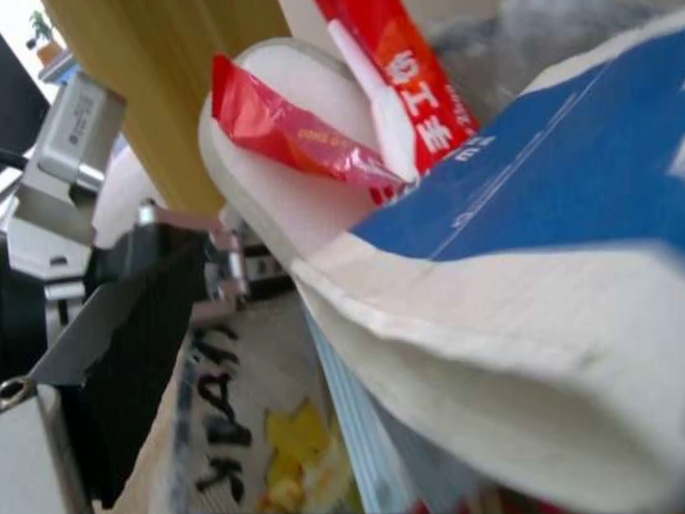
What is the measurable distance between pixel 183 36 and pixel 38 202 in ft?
2.034

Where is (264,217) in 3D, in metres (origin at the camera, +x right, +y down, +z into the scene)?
(-0.039, -0.015, 0.200)

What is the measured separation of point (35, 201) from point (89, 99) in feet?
0.136

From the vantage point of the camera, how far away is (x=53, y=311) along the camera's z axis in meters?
0.147

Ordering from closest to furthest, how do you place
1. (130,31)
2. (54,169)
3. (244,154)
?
(54,169)
(244,154)
(130,31)

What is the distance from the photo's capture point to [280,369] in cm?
21.8

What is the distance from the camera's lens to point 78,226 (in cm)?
16.4

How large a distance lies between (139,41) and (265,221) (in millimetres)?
578

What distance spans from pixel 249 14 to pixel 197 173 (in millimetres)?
281

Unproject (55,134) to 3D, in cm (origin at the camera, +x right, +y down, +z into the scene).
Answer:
(-12.2, -3.9, 16.7)

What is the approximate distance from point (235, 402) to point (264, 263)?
55mm

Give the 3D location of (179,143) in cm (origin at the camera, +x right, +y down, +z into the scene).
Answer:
(-28.3, -14.9, 69.2)

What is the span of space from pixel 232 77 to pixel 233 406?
0.426 ft

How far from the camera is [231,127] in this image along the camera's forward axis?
215mm

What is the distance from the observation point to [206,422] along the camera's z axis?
0.610ft

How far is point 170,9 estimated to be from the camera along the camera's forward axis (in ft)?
2.215

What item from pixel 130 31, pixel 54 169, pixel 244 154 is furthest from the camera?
pixel 130 31

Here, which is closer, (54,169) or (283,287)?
(54,169)

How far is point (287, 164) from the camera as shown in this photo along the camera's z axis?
0.208 m

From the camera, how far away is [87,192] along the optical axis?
0.570 feet

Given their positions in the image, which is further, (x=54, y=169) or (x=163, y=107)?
(x=163, y=107)

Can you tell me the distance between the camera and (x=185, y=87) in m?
0.699
